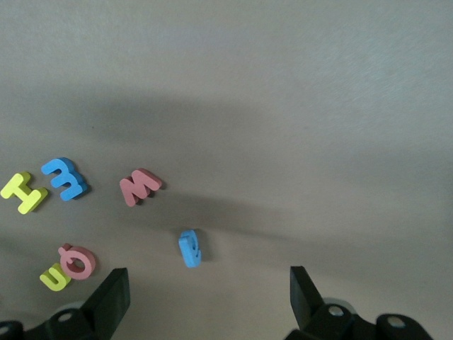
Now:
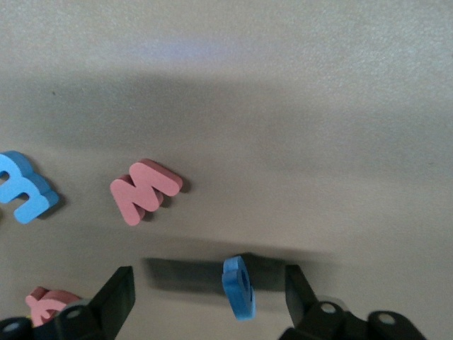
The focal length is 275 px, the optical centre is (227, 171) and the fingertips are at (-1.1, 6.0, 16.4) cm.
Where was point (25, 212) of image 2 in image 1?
[66, 194]
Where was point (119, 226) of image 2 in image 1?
[122, 207]
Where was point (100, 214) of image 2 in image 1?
[111, 199]
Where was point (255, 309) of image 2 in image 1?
[199, 261]
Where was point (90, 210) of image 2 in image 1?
[106, 195]
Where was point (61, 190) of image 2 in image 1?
[89, 182]
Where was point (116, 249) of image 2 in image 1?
[119, 221]
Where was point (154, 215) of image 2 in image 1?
[143, 201]
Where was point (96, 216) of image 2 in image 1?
[109, 199]
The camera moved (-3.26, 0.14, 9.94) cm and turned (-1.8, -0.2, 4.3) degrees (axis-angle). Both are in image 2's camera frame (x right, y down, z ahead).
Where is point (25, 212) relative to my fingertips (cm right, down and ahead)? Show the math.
In image 1: (66, 194)
Lens distortion: small
Corrected for the turn = (66, 194) rotated by (1.8, 0.2, -4.3) degrees = (70, 197)
Parallax in x = 70 - 25 = 45 px
Pixels from centre = 70 - 227 = -157 px
Depth = (focal length · move right - pixels from centre · move ahead) / parallax = (275 · (-3.26) - (-157) · 9.94) / 45 = (-896.5 - (-1560.58)) / 45 = 664.08 / 45 = 14.8 cm
Right of the camera ≈ -11.1 cm
Down from the camera ≈ 2.2 cm
Offset = (right, down, depth) - fingertips = (-11.1, 2.2, 14.8) - (-1.1, 6.0, 16.4) = (-10.0, -3.8, -1.6) cm
Would the fingertips close on that exact spot? no
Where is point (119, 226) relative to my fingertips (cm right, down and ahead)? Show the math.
In image 1: (122, 207)
Lens distortion: small
Corrected for the turn = (122, 207) rotated by (1.8, 0.2, -4.3) degrees = (126, 206)
Parallax in y = 206 - 226 = -20 px
Pixels from centre = 206 - 171 = 35 px
Depth = (focal length · move down - pixels from centre · move ahead) / parallax = (275 · 0.14 - 35 · 9.94) / (-20) = (38.5 - 347.9) / (-20) = -309.4 / (-20) = 15.5 cm
Right of the camera = (x - centre x) · depth / focal length = (119 - 227) · 15.5 / 275 = -6.1 cm
Down from the camera = (y - centre y) · depth / focal length = (226 - 171) · 15.5 / 275 = 3.1 cm
Offset = (right, down, depth) - fingertips = (-6.1, 3.1, 15.5) - (-1.1, 6.0, 16.4) = (-5.0, -2.9, -0.9) cm
Would the fingertips close on that exact spot? no
